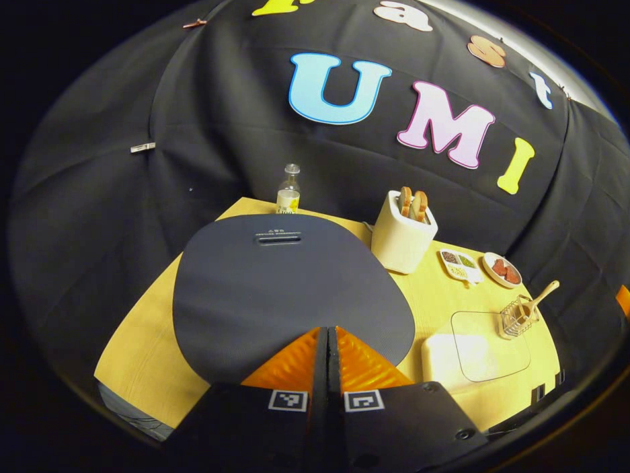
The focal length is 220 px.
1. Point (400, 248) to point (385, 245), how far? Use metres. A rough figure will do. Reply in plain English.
The segment joining point (400, 248) and point (385, 245) has a length of 0.04 metres.
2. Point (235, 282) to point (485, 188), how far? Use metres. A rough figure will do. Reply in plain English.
The segment joining point (235, 282) and point (485, 188) has a length of 0.91 metres.
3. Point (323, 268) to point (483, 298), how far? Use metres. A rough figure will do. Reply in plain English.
The segment joining point (323, 268) and point (483, 298) has a length of 0.59 metres.
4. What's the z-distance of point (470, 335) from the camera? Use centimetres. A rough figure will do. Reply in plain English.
In camera coordinates, point (470, 335) has a depth of 33 centimetres.
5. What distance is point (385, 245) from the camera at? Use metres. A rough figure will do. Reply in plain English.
The range from the camera to point (385, 245) is 0.49 metres.
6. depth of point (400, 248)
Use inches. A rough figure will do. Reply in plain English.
The depth of point (400, 248) is 19 inches.
